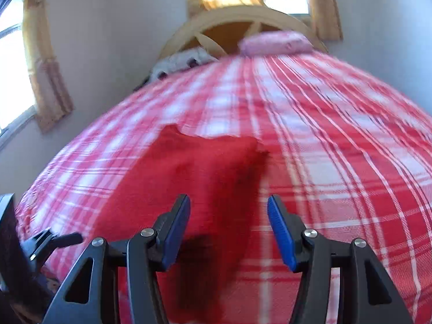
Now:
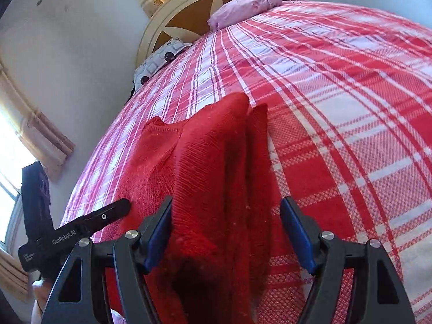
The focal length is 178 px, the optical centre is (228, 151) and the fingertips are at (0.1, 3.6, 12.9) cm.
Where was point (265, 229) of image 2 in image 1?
[246, 240]
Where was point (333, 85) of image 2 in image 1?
[325, 152]
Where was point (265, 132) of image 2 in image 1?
[261, 172]
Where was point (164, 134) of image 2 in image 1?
[179, 143]
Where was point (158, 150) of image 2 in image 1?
[171, 155]
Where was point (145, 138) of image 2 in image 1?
[162, 139]
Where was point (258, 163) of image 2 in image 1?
[251, 192]
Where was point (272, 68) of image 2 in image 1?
[282, 119]
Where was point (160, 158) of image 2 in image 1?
[172, 163]
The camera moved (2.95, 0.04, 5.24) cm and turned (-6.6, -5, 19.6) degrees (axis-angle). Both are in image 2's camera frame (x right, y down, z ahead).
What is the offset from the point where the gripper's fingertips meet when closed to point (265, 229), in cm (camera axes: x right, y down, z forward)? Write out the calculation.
Same point in image 1: (246, 240)
Lens distortion: large, but it has little effect on this depth
With the camera's turn undone = (246, 240) rotated by (6.6, 5, -19.6) degrees = (285, 204)
Parallax in y = 204 − 229 = -25 px
Pixels from centre = 204 − 151 = 53 px
Depth = (focal length × move down − pixels from centre × move ahead) / parallax = (178 × 0.04 − 53 × 5.24) / (-25) = (7.12 − 277.72) / (-25) = -270.6 / (-25) = 10.8 cm
Right of the camera ≈ 2.5 cm
Down from the camera ≈ 5.2 cm
From the fingertips = (right, down, depth) − fingertips = (2.5, 5.2, 10.8) − (0.1, 3.6, 12.9) = (2.4, 1.6, -2.1) cm
Would the fingertips close on that exact spot? maybe
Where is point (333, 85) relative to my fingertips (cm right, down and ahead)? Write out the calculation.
Same point in image 1: (325, 152)
Lens distortion: too large to triangulate
Depth ≈ 17.3 cm
Right of the camera ≈ 12.5 cm
Down from the camera ≈ -7.9 cm
From the fingertips = (right, down, depth) − fingertips = (12.5, -7.9, 17.3) − (0.1, 3.6, 12.9) = (12.4, -11.5, 4.4) cm
Would the fingertips close on that exact spot? no
